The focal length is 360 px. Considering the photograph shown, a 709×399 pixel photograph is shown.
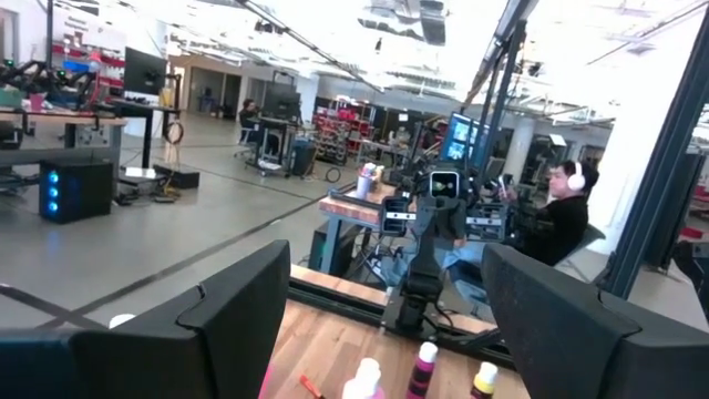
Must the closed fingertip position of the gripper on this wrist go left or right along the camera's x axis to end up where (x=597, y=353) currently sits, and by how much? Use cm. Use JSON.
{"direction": "right", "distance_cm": 3.3}

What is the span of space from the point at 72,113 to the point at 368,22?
12.472ft

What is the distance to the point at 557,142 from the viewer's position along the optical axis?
472.0 cm

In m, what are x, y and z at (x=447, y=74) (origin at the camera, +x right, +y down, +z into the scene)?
(1.316, -1.865, 5.214)

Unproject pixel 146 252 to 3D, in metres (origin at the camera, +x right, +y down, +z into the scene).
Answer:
(-1.687, 0.396, 2.863)

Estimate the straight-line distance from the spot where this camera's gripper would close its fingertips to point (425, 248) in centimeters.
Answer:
68.2

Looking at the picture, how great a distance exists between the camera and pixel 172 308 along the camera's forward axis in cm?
6.6

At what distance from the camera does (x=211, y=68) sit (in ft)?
18.372

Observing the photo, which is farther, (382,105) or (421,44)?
(382,105)

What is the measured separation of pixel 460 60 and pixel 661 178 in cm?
503.1

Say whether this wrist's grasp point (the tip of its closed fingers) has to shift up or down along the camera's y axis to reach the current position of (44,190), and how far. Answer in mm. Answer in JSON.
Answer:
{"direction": "up", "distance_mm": 126}

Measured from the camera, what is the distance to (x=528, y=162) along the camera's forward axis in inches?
191.86

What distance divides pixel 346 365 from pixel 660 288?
4.760 meters

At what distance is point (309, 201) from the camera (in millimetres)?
5266

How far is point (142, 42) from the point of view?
16.593 feet

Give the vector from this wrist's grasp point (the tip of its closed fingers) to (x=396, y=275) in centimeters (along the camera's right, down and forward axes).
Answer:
(8.0, 14.7, 71.3)

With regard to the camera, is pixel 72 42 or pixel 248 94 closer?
pixel 72 42

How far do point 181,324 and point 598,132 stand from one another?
232.03 inches

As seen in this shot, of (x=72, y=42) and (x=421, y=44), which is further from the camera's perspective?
(x=421, y=44)

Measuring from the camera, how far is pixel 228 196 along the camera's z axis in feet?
15.563

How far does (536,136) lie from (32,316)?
210.10 inches

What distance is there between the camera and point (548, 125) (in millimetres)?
4932

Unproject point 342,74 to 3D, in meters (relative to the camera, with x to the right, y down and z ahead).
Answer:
(-0.211, -1.952, 5.467)

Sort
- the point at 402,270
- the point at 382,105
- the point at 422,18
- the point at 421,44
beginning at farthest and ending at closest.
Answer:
the point at 382,105
the point at 421,44
the point at 422,18
the point at 402,270

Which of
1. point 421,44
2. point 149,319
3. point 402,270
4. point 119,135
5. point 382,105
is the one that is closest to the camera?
point 149,319

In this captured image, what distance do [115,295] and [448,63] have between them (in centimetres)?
483.8

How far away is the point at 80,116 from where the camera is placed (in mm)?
2947
